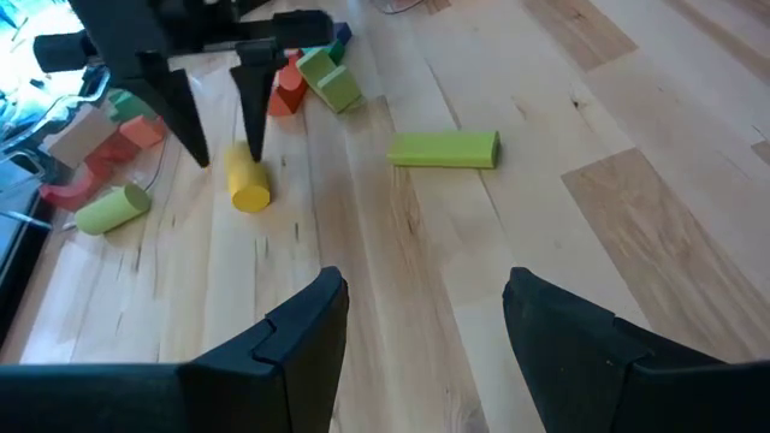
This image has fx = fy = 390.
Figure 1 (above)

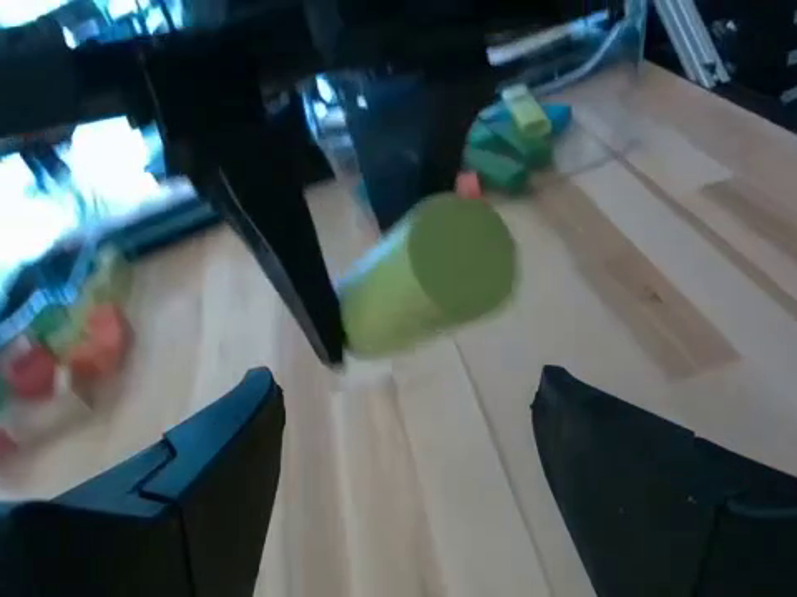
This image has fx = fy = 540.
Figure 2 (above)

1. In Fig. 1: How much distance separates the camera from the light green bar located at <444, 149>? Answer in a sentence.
Seen from the camera, the light green bar located at <444, 149> lies at a depth of 262 mm.
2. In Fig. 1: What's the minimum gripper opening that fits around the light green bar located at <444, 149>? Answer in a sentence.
In reality, the light green bar located at <444, 149> is 25 mm wide.
